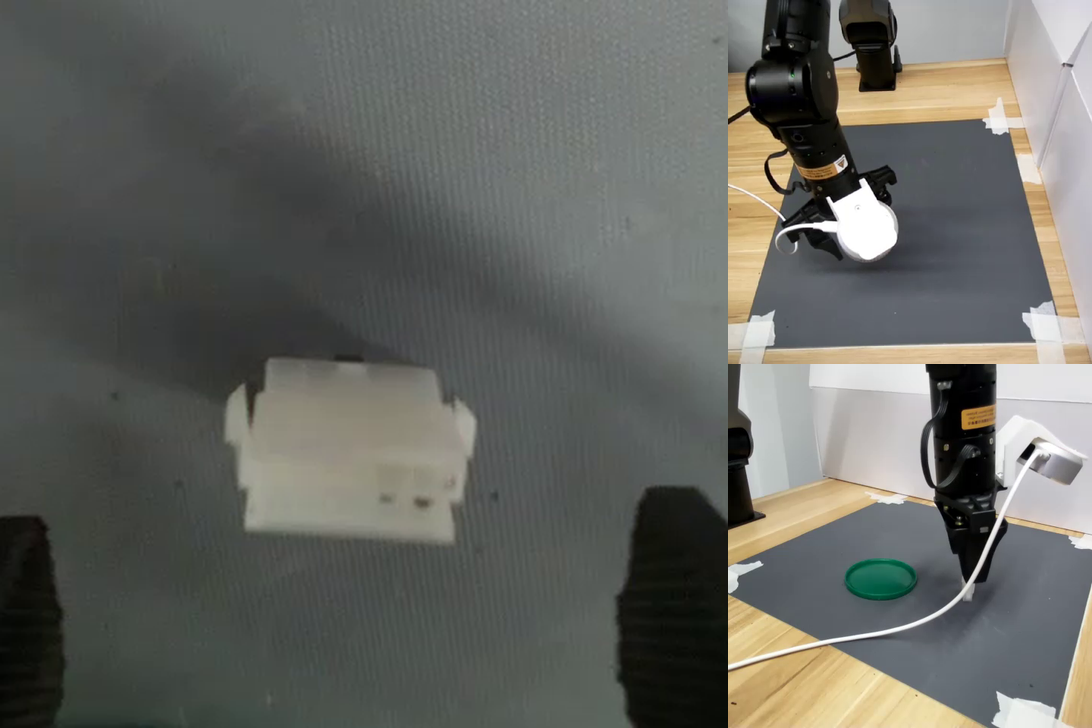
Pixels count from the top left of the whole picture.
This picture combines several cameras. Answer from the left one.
How wide does the hand have to open to take the white terminal at (351, 453) (cm)? 3.0 centimeters.
Estimate the distance between the camera and the white terminal at (351, 453). (in cm) 12.9 centimeters.
